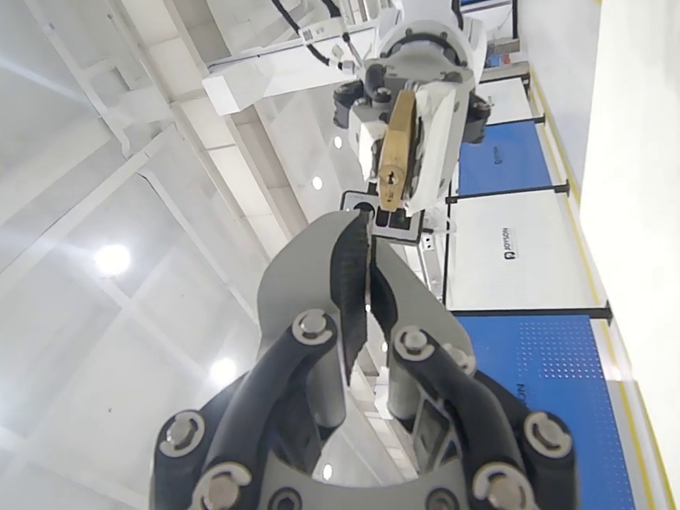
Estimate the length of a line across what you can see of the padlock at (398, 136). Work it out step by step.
True size ≈ 5.1 cm
Edge pixels: (387, 210), (405, 90)
Size in pixels = √((405 - 387)² + (210 - 90)²) = 121 px
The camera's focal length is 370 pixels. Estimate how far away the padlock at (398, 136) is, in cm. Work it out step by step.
Distance = focal length · true size / size in pixels = 370 · 5.1 / 121 = 15.6 cm
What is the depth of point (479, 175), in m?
3.824
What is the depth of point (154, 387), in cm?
280.9
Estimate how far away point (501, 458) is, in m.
0.064
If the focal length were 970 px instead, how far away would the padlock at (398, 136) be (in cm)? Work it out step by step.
Distance = focal length · true size / size in pixels = 970 · 5.1 / 121 = 40.9 cm
